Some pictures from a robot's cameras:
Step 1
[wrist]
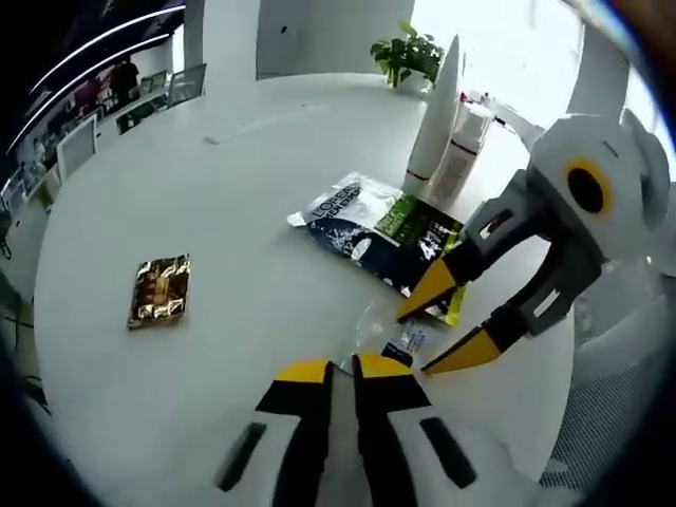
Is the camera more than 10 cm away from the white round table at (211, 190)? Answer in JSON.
{"estimate": true}

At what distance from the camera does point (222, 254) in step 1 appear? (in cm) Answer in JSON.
{"estimate_cm": 16.3}

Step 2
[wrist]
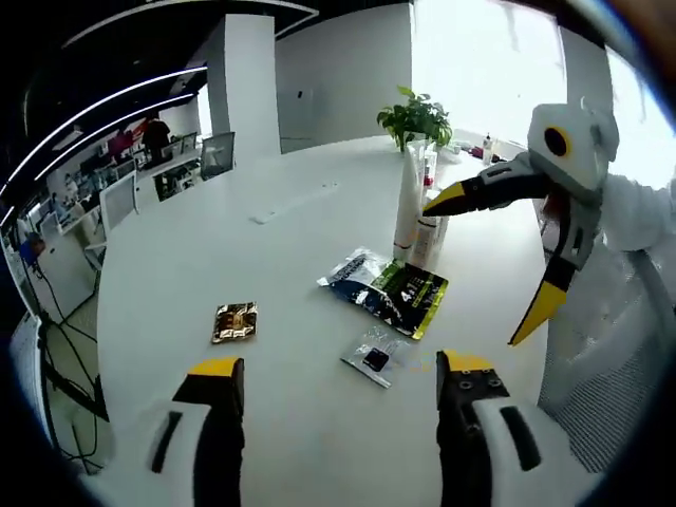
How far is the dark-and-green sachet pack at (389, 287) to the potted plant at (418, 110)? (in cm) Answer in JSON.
{"estimate_cm": 93.8}

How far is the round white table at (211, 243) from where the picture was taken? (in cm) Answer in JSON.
{"estimate_cm": 41.3}

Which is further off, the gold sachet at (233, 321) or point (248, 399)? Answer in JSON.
{"estimate": "gold sachet at (233, 321)"}

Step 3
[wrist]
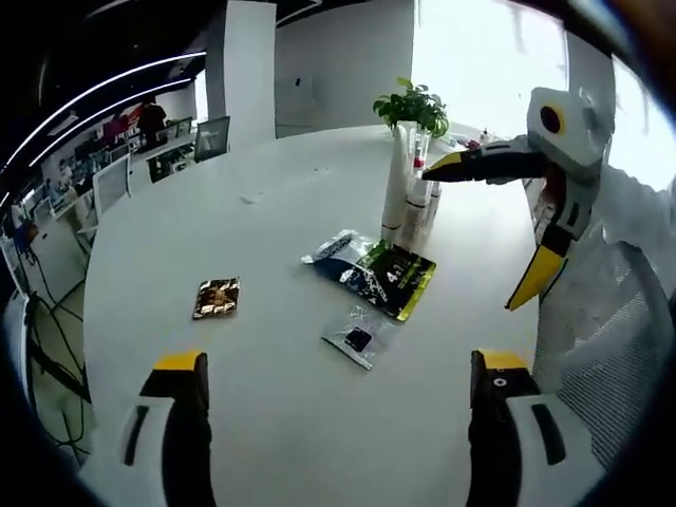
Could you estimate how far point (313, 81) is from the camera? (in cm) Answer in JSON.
{"estimate_cm": 249.7}

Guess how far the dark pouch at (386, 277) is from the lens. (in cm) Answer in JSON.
{"estimate_cm": 28.6}

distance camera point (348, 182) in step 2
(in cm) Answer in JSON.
{"estimate_cm": 66.0}

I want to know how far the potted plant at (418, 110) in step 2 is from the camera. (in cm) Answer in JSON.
{"estimate_cm": 83.7}

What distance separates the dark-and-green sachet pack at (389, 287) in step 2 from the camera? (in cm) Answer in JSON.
{"estimate_cm": 30.1}

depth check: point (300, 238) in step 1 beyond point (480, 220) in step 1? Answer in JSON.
{"estimate": true}

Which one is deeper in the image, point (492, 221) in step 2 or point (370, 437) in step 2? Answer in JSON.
{"estimate": "point (492, 221) in step 2"}

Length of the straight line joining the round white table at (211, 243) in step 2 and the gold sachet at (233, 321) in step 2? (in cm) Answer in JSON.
{"estimate_cm": 23.2}

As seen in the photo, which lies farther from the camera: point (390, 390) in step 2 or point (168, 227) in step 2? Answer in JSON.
{"estimate": "point (168, 227) in step 2"}

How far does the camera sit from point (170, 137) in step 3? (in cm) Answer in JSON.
{"estimate_cm": 220.4}

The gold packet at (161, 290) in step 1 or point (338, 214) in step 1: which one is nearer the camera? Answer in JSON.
{"estimate": "gold packet at (161, 290) in step 1"}

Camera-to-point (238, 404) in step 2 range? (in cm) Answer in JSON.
{"estimate_cm": 7.0}

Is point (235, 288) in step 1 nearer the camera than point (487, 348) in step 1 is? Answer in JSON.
{"estimate": false}

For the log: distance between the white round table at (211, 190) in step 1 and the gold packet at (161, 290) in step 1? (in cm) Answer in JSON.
{"estimate_cm": 12.8}

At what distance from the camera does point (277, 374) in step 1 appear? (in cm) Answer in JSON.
{"estimate_cm": 11.6}

